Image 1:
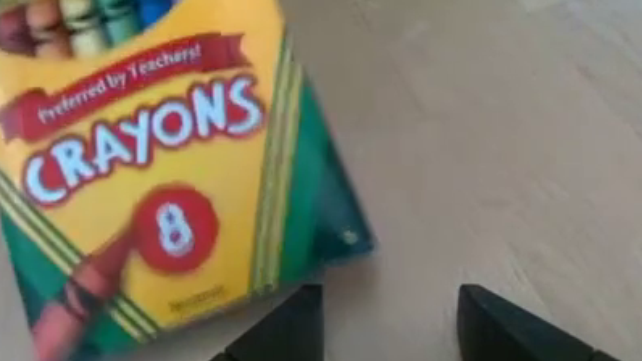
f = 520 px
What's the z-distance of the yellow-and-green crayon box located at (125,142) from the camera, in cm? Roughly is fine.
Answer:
About 10 centimetres.
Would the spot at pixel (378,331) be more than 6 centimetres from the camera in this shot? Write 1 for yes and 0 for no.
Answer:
1
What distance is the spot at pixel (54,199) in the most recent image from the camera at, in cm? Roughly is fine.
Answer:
About 10 centimetres.
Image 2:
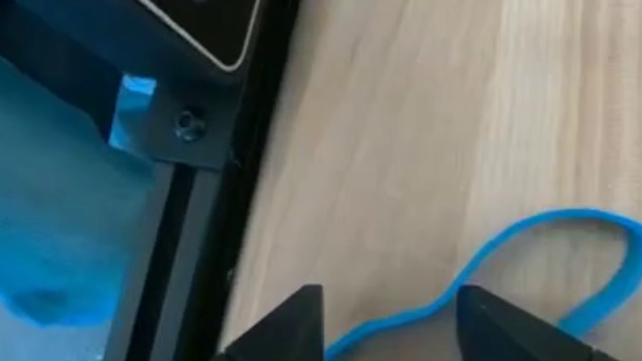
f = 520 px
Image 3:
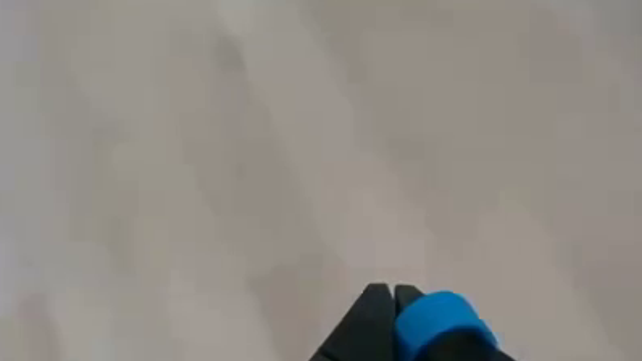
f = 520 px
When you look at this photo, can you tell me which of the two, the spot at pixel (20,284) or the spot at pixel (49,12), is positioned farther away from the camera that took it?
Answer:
The spot at pixel (49,12).
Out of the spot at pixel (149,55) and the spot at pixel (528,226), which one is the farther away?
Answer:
The spot at pixel (149,55).
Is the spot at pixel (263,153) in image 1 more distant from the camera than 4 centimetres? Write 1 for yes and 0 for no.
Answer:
1
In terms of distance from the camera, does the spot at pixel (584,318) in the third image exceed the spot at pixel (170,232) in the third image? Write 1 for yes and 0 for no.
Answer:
0
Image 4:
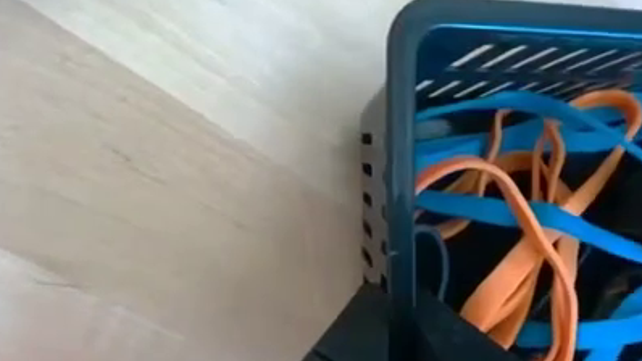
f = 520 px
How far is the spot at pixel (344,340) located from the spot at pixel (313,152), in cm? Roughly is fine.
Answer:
About 6 centimetres.
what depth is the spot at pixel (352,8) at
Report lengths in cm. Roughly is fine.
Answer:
About 13 centimetres.
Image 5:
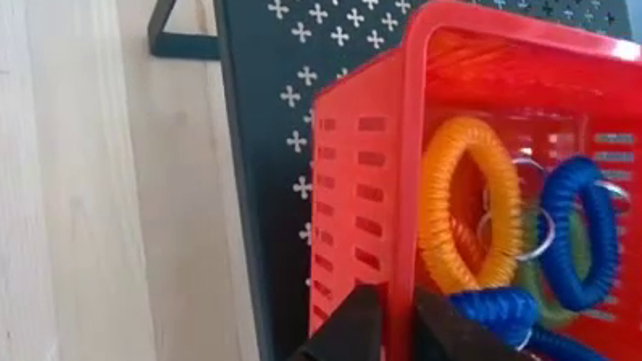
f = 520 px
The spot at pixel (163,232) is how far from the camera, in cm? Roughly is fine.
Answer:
About 31 centimetres.
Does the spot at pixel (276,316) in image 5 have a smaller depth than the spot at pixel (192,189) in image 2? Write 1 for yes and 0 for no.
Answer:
0
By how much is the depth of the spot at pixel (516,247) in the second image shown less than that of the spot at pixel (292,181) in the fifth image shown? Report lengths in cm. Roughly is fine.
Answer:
7 centimetres.
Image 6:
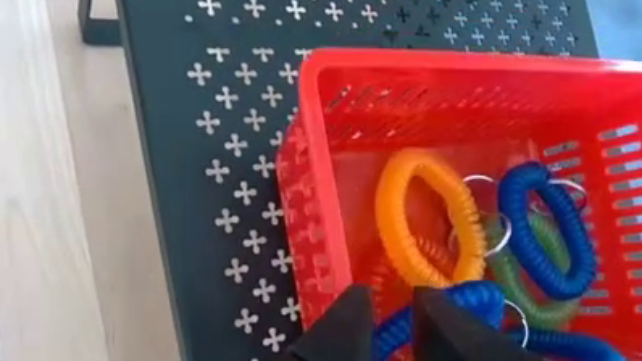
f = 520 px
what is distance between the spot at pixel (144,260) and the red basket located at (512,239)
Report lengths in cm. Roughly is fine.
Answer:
About 20 centimetres.
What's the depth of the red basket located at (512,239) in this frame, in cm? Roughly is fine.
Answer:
About 20 centimetres.
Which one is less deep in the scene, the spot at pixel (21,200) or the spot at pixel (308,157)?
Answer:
The spot at pixel (308,157).
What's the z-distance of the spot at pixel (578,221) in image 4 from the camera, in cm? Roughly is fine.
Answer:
About 12 centimetres.
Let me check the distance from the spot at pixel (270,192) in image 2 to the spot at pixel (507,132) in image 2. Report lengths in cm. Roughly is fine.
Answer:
About 5 centimetres.
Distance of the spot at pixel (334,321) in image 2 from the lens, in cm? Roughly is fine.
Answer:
About 11 centimetres.
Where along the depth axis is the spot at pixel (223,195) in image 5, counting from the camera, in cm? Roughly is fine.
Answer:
About 32 centimetres.
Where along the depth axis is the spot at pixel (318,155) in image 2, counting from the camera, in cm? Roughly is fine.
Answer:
About 12 centimetres.
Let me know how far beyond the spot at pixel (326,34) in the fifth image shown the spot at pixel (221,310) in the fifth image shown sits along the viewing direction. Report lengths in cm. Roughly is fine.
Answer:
About 11 centimetres.
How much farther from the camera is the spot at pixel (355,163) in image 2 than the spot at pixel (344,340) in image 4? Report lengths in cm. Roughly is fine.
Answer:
4 centimetres.
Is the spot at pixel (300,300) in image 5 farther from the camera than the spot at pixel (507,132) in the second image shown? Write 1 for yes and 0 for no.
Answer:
1
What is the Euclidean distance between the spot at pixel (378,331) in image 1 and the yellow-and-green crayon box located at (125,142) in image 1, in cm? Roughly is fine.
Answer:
About 6 centimetres.
